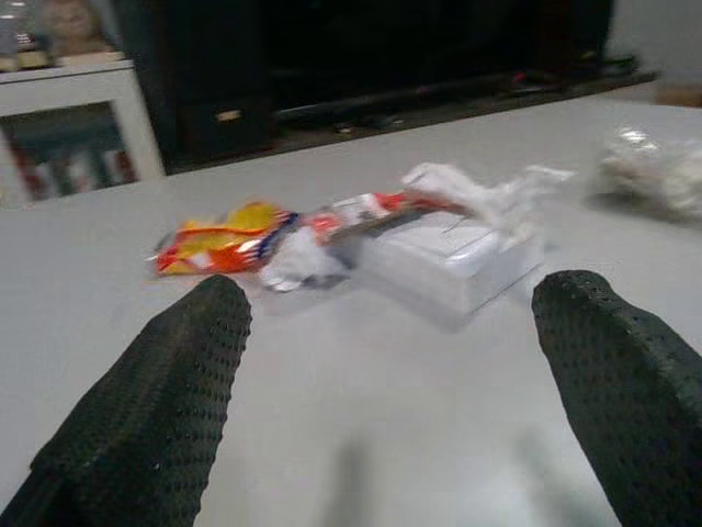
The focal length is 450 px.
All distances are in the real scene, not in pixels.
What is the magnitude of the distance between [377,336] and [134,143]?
947mm

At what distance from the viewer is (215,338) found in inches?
3.20

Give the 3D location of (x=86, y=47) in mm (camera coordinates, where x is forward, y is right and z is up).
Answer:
(946, -568, 460)

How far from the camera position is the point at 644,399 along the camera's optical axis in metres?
0.066

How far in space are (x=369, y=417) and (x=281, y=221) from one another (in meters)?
0.205

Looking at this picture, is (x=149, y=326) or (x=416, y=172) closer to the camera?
(x=149, y=326)

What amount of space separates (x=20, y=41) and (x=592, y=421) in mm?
1202

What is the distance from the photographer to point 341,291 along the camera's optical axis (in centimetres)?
34.6

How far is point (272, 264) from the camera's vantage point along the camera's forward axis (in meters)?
0.348

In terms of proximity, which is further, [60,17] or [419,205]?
[60,17]

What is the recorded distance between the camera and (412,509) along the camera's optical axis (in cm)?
18.6

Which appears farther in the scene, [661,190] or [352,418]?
[661,190]

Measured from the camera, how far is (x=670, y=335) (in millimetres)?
68

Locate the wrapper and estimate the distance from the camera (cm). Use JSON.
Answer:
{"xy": [215, 245], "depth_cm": 37.5}

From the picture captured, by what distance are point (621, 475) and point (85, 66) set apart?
114.4cm

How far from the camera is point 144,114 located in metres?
1.002

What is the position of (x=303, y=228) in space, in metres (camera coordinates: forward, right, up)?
(0.358, -0.040, 0.028)

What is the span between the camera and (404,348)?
0.929 feet
